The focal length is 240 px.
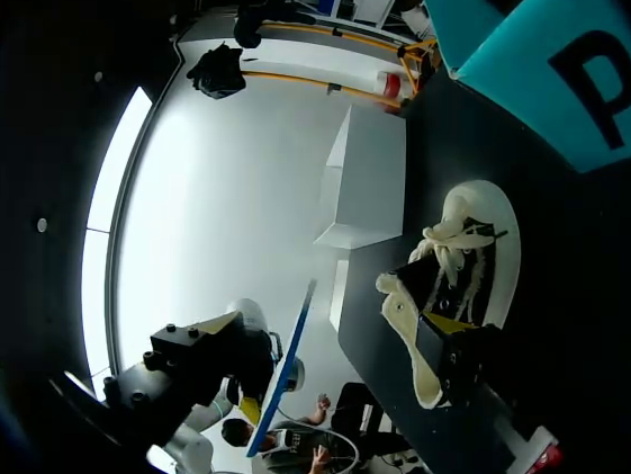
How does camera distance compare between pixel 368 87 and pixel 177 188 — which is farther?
pixel 368 87

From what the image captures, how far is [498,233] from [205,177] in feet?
6.189

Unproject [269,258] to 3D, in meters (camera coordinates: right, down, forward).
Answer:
(-0.332, 0.153, 1.678)

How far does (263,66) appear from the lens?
1.838 metres

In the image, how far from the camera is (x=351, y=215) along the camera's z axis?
44.8 cm

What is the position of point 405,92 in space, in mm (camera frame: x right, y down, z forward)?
(843, -1392, 1853)

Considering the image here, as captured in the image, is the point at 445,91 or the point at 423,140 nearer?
the point at 445,91

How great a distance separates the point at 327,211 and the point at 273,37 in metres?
1.833

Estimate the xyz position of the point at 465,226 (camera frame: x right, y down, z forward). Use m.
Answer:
(0.138, -0.009, 0.187)

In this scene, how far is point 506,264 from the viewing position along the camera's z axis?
0.537ft

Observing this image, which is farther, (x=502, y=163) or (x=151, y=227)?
(x=151, y=227)

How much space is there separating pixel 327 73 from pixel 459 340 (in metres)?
2.457

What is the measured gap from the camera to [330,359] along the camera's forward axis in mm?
1670

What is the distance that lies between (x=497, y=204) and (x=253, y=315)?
18.19 inches

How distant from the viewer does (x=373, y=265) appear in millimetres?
589

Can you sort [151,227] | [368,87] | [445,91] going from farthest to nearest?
[368,87] → [151,227] → [445,91]

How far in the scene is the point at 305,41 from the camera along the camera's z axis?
1.535 metres

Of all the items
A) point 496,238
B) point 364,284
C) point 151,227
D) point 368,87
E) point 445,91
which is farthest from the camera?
point 368,87

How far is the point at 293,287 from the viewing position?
1.680 m

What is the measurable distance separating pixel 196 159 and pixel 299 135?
86.7cm

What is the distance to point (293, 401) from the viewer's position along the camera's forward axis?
5.240 feet

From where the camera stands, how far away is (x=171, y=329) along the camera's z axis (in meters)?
0.082

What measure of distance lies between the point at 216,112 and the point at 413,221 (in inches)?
77.78
